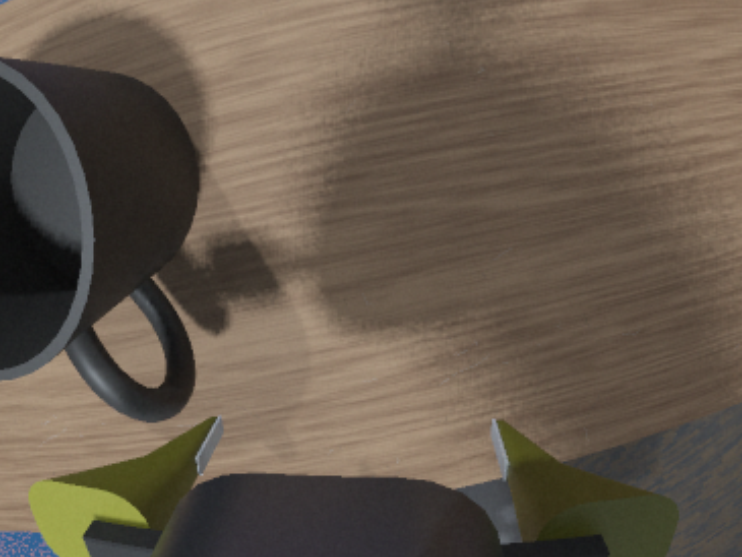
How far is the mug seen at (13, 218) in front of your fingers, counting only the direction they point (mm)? Approx. 61 mm.
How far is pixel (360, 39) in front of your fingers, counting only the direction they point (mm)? Approx. 76 mm.
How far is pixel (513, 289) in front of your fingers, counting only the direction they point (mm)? Approx. 79 mm.
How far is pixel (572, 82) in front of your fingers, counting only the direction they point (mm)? Approx. 80 mm.
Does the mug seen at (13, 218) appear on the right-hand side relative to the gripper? No.
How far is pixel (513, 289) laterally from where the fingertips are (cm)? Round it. 5 cm to the right, more or less.
